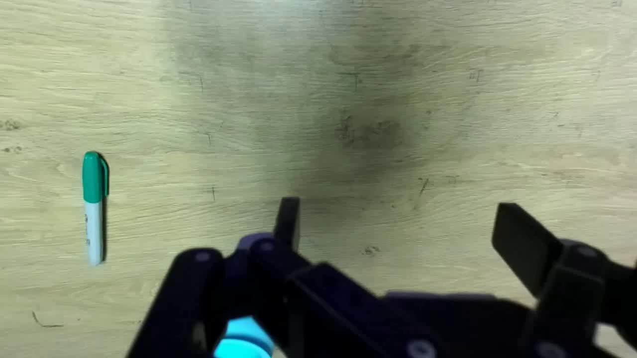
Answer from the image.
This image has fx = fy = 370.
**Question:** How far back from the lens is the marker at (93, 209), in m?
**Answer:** 0.379 m.

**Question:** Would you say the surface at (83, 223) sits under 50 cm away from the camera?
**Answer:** Yes.

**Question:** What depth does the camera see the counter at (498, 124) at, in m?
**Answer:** 0.394 m.

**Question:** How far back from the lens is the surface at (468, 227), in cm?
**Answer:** 45.1 cm.

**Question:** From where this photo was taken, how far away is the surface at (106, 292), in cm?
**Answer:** 44.7 cm.

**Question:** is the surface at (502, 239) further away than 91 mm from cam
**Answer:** Yes.

